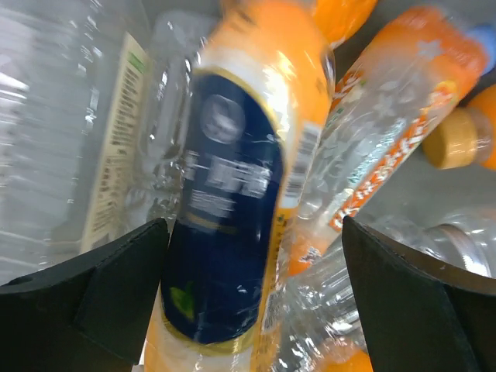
Q1. Determine whether the dark blue label at (232,194) is within 2 centimeters of the end-effector fingertips.
A1. No.

